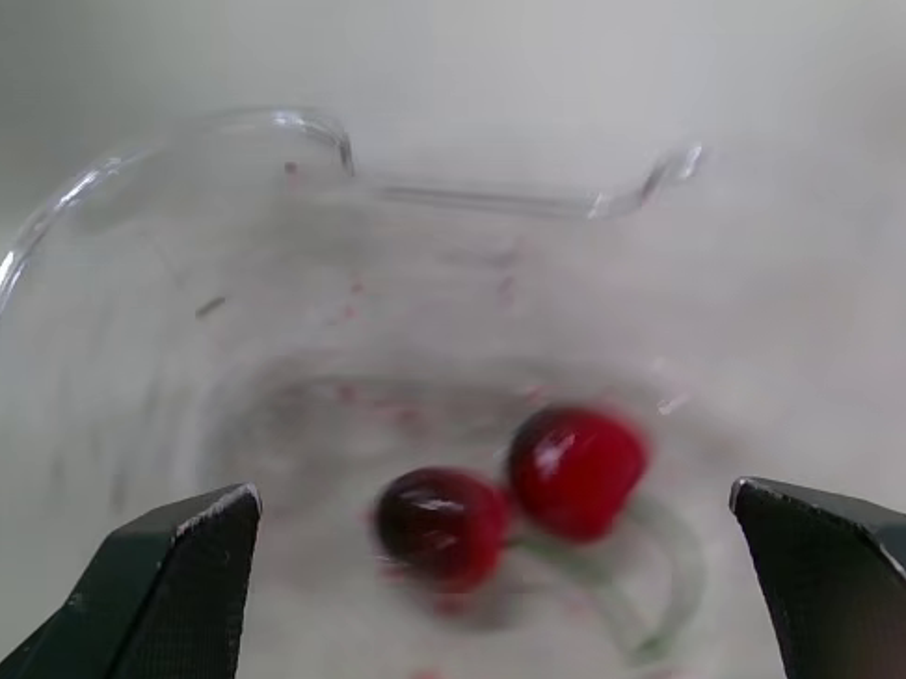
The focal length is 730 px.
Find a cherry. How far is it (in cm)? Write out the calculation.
Pixel: (575, 458)
Endpoints: (538, 523), (605, 411)
Apparent size = √((605 - 538)² + (523 - 411)²) = 131 px
Actual size ≈ 3.2 cm
Distance = focal length · actual size / apparent size = 730 · 3.2 / 131 = 17.8 cm
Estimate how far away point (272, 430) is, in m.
0.178
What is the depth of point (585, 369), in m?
0.186
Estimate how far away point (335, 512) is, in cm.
17.4
